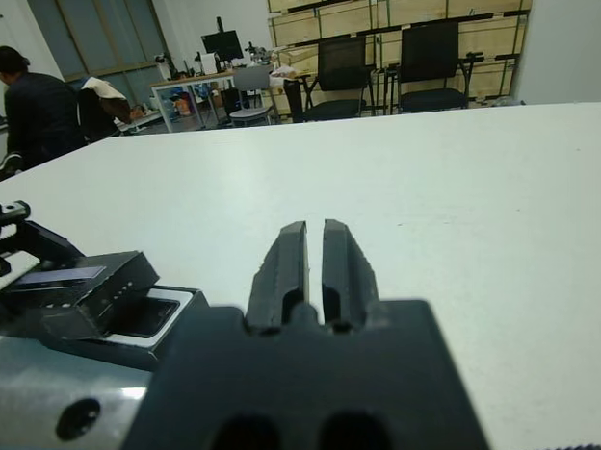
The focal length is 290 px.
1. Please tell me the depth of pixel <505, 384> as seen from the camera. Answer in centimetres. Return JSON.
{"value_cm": 12.9}
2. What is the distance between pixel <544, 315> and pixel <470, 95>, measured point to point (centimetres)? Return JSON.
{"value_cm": 262.5}
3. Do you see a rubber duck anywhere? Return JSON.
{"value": false}
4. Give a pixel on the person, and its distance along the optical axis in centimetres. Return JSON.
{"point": [35, 108], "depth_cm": 176.4}
